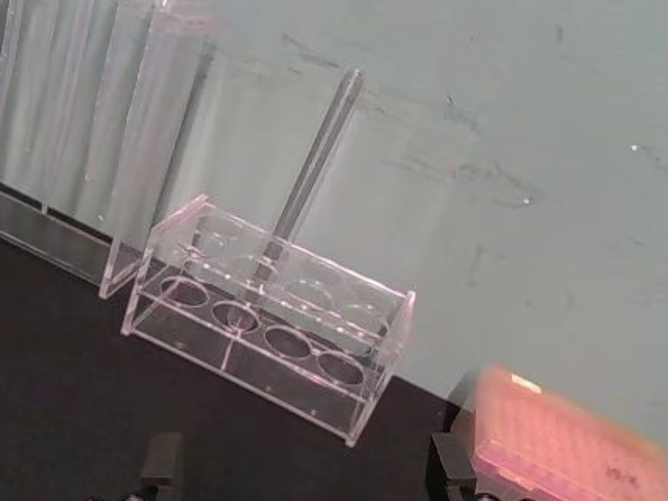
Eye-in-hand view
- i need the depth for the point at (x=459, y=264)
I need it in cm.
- The camera is 40.8 cm from the point at (x=459, y=264).
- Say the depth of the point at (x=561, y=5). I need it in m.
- Close to 0.343 m.
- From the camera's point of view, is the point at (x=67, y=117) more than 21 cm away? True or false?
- true
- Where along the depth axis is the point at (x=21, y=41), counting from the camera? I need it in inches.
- It's 16.2 in away.
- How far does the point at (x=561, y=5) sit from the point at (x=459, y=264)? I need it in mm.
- Just about 161 mm.
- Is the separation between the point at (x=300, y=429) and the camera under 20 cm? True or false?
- false
